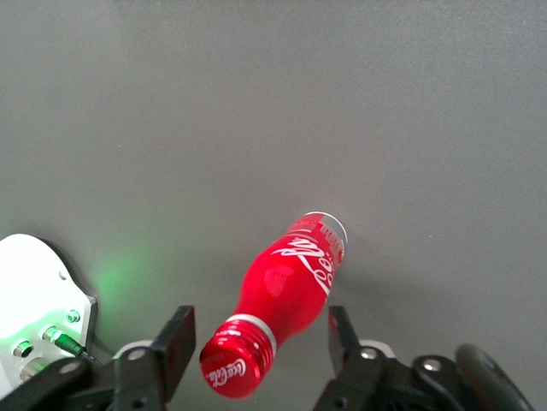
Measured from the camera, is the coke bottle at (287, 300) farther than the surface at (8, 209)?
no
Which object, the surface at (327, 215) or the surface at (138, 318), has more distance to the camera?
the surface at (138, 318)
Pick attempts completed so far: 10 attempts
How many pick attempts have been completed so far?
10 attempts
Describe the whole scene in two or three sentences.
A red Coca-Cola bottle with white lettering lies on a plain grey surface, between two black gripper fingers. At the lower left there is a white piece of equipment with round connectors and a green glow.
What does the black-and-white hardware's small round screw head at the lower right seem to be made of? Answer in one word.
Metal
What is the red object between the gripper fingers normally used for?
Holding a drink
